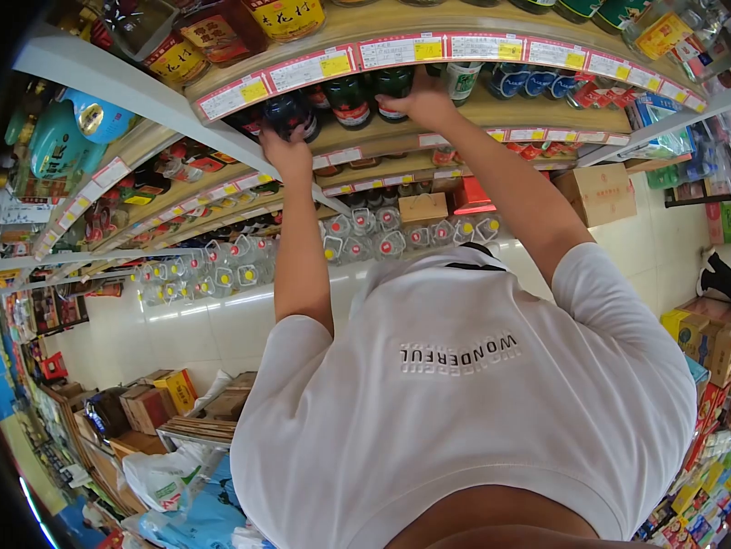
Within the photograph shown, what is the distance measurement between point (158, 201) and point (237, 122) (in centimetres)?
36.1

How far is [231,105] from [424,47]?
0.225 meters

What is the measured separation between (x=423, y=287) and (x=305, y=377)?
7.75 inches

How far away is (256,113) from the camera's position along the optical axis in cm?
40.8

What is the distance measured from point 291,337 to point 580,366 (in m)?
0.316

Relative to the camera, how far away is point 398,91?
0.388m

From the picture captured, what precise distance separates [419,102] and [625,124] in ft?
2.043

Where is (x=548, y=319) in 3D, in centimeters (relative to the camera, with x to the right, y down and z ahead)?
(17.5, 4.4, 22.7)

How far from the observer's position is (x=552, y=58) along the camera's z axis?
19.8 centimetres

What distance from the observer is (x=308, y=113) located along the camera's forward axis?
43.7 centimetres

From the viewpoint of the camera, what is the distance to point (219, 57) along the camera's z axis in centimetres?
20.6

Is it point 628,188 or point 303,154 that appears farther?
point 628,188

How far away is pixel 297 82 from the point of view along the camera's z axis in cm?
24.6

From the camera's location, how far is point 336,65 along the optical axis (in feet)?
0.769

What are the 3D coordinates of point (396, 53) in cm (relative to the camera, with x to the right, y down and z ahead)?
(2.6, -23.0, 22.4)

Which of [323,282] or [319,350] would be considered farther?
[323,282]

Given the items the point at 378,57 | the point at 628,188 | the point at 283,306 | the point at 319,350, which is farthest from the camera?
the point at 628,188

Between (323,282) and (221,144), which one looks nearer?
(221,144)

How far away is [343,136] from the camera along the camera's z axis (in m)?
0.522

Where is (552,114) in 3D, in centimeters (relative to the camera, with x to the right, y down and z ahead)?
(40.8, -36.5, 44.9)

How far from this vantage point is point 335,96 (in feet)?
1.283

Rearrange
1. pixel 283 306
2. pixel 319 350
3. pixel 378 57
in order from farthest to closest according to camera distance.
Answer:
pixel 283 306, pixel 319 350, pixel 378 57

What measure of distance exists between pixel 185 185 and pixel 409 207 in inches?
32.47
